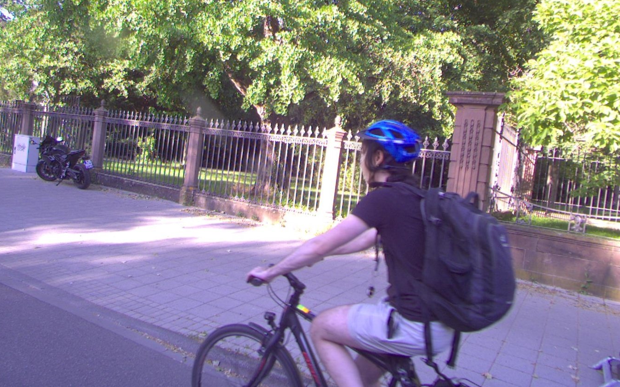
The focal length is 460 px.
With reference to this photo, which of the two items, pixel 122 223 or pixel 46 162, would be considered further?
pixel 46 162

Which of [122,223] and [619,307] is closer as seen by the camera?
[619,307]

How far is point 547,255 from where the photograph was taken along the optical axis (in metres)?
6.82

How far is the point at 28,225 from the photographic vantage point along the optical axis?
733 centimetres

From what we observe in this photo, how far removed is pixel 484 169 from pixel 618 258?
6.99 feet

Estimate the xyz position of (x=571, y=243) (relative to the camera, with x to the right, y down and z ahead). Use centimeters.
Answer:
(380, 69, 667)

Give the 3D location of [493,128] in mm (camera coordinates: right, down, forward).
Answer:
(2893, -997, 7168)

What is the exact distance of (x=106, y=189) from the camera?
11.7m

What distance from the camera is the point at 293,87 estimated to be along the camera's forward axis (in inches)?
338

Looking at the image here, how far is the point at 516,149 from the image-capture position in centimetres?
1174

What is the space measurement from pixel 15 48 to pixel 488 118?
16399 mm

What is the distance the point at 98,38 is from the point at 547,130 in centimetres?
1097

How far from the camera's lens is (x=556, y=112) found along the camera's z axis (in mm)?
5626

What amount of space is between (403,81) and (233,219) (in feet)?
16.0

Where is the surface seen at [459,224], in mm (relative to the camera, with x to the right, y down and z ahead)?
(541, 109, 1658)

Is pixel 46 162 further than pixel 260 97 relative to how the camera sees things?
Yes

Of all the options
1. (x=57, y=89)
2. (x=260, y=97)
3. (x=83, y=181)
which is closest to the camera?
(x=260, y=97)

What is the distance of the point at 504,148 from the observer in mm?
10155

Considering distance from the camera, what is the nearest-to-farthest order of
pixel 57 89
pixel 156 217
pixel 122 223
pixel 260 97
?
pixel 122 223 → pixel 156 217 → pixel 260 97 → pixel 57 89

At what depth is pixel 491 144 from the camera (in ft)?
23.6

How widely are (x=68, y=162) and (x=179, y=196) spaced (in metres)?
2.95

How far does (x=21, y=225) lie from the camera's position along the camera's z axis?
24.0ft

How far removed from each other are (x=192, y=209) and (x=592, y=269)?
756cm
